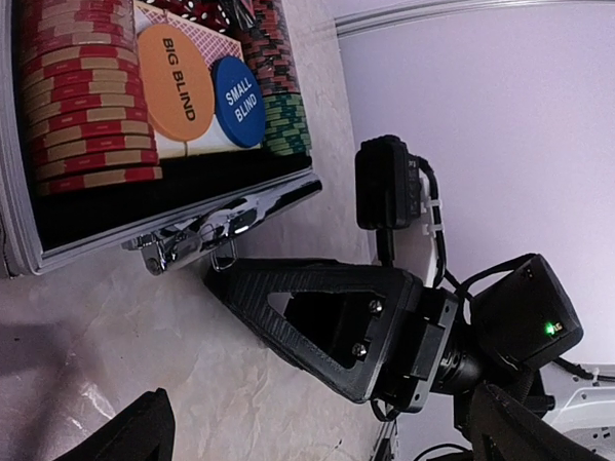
[request] If the end effector wanted to touch the blue disc near 239,104, how should it shift along each of its own axes, in cm? Roughly is fine. Leave out the unit. Count right and down and forward as positive.
[reply] [-4, -7, 12]
[request] How far must the fingertips go to be at the orange disc near 176,76, in cm? Roughly is fine. Leave out the unit.
[reply] 12
